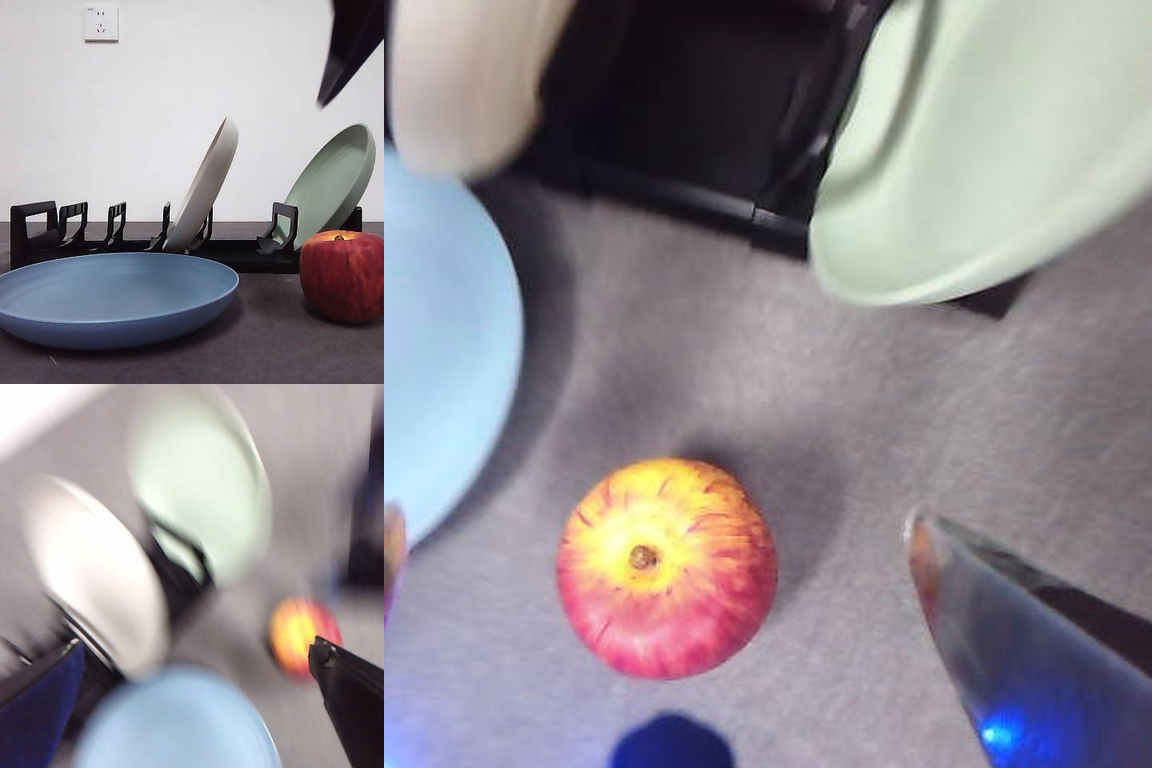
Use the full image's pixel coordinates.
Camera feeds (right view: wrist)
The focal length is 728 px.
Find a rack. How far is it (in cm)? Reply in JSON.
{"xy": [687, 121], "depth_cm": 32.0}
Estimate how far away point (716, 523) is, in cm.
21.9
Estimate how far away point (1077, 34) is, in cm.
20.5
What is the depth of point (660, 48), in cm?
33.1
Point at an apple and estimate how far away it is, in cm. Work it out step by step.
Location: (668, 565)
Edge pixels: (577, 630), (755, 505)
Span in the image = √((755 - 577)² + (630 - 505)²) = 218 px
True span ≈ 6.7 cm
Depth = focal length · true span / span in the image = 728 · 6.7 / 218 = 22.4 cm
